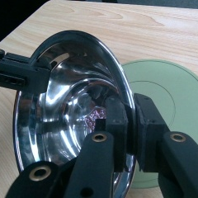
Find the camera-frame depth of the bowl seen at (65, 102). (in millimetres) approximately 171 mm
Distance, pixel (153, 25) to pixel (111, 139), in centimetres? approximately 26.6 cm
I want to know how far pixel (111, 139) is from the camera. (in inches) approximately 2.6 in
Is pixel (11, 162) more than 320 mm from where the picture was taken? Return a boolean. false
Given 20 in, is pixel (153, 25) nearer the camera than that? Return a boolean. true
